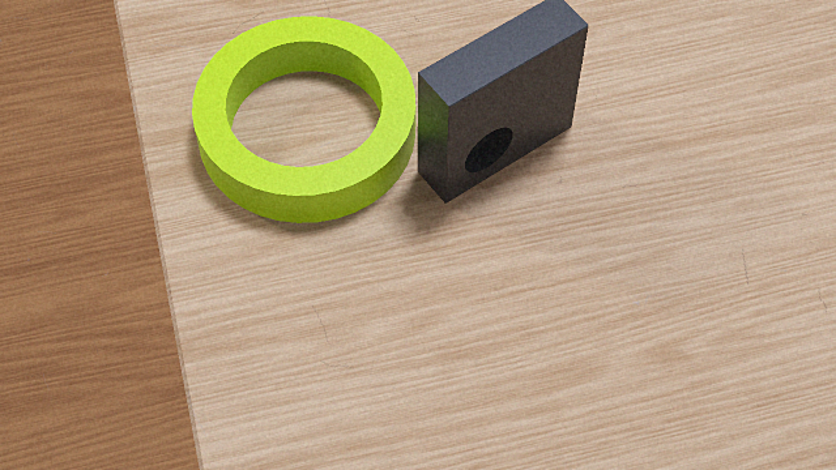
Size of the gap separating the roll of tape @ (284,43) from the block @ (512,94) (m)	0.006
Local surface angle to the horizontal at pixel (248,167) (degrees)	0
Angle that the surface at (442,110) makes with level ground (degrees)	89
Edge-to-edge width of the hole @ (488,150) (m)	0.029
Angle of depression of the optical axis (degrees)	59
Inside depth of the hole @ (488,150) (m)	0.011
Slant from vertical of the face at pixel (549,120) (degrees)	0
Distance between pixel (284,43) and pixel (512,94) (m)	0.129
